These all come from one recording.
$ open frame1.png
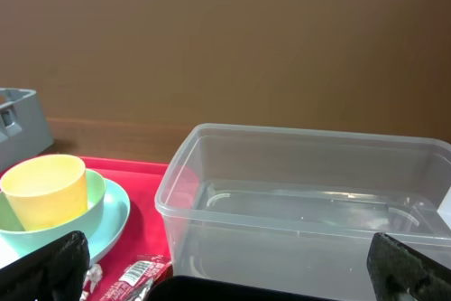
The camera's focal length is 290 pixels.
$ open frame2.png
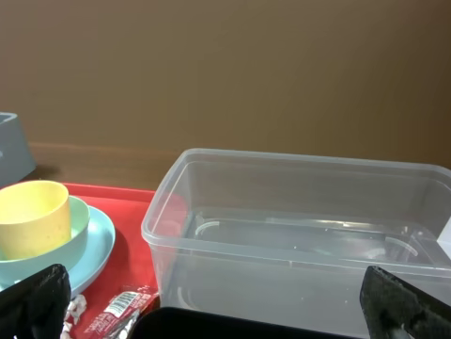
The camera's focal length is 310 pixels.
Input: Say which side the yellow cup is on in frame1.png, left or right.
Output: left
